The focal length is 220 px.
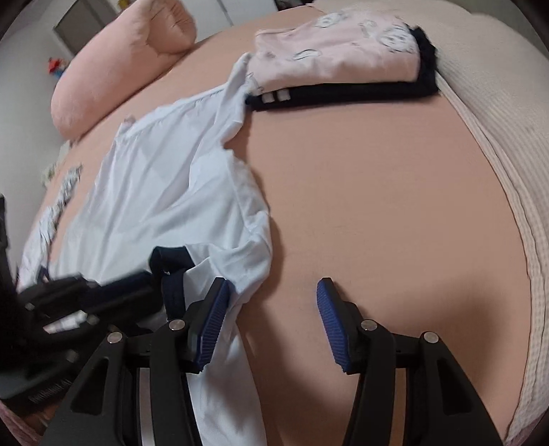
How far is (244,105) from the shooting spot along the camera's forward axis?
8.81 inches

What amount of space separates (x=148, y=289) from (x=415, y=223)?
6.53 inches

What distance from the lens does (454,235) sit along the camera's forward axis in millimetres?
102

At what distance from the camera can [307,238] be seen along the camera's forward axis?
0.136 m

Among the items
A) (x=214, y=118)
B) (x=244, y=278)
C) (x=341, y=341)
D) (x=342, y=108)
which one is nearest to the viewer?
(x=341, y=341)

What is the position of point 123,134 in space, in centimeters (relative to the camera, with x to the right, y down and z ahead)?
(-32.6, -19.6, 36.3)

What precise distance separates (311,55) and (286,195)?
0.498ft

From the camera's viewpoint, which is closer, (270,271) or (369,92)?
(270,271)

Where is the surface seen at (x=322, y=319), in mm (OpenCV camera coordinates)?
(24, 49, 101)

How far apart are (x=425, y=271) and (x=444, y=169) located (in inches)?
3.26

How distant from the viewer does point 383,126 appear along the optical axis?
0.527 feet

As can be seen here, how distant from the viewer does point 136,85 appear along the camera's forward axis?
0.593m

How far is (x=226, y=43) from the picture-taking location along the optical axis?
53.1cm

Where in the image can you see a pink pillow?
[122,66]

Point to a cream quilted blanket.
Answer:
(515, 144)

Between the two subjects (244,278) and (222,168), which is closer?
(244,278)

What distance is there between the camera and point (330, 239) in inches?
5.16

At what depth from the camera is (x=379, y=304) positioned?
0.103 metres

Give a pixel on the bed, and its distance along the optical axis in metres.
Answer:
(379, 194), 0.134 metres

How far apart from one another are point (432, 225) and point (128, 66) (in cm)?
95.1
